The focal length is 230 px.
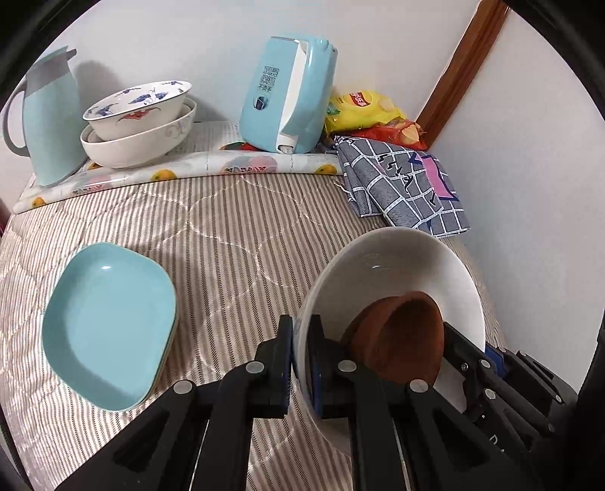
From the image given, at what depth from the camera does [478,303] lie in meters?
0.11

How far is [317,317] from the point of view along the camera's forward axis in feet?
0.32

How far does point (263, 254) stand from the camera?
0.26 meters

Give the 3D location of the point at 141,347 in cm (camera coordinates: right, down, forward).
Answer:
(-14.1, 7.6, 16.4)

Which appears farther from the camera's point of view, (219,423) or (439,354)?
(439,354)

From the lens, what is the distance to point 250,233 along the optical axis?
269mm

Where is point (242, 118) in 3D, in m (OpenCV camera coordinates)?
(-0.095, -0.244, 0.330)

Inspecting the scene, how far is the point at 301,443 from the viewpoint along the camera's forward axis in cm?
16.7

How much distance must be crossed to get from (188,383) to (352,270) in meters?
0.09

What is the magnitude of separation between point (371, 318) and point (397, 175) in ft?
1.10

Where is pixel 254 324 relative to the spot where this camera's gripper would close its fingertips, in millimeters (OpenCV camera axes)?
(-43, 25, 87)

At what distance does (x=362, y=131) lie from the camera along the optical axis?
1.314 feet

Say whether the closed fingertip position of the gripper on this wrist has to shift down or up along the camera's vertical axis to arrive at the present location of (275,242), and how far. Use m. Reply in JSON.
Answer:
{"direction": "up", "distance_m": 0.058}

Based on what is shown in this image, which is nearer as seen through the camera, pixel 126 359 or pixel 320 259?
pixel 126 359

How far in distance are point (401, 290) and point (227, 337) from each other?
157mm

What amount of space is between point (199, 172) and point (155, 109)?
0.11 metres

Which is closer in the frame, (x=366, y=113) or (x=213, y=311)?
(x=213, y=311)

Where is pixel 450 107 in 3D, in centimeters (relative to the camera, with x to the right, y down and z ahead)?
(41.2, -42.2, 42.2)

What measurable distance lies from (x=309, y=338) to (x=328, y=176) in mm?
331

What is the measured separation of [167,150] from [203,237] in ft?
0.50

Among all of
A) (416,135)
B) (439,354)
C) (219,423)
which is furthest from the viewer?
(416,135)

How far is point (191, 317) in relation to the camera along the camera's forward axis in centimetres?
20.3

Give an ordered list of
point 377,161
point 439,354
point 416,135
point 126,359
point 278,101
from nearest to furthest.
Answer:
point 439,354, point 126,359, point 278,101, point 377,161, point 416,135

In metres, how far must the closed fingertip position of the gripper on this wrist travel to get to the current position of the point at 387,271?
0.06

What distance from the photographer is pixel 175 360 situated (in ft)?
0.58

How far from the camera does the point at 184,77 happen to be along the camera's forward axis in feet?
0.94

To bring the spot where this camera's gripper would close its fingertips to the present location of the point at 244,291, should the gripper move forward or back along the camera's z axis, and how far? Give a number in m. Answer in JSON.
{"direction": "forward", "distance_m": 0.101}
